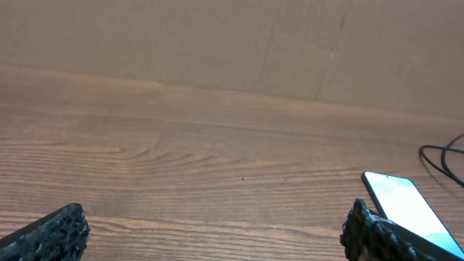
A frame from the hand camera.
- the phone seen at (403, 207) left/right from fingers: 10 inches right
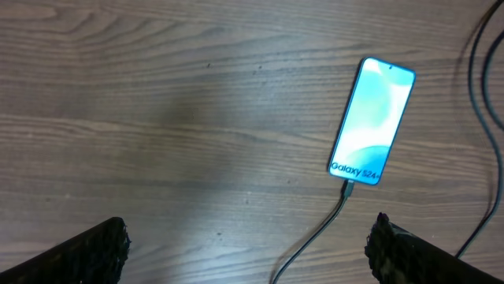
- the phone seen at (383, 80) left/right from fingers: 7 inches right
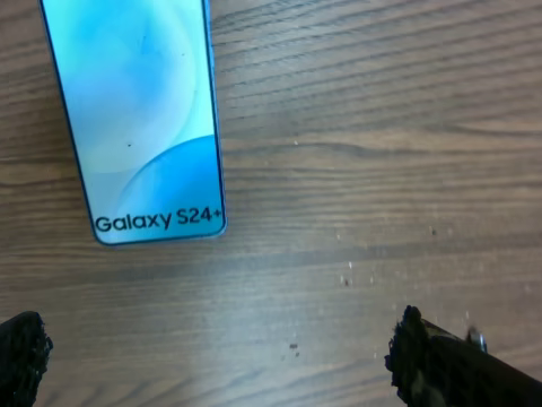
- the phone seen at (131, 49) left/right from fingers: 2 inches left
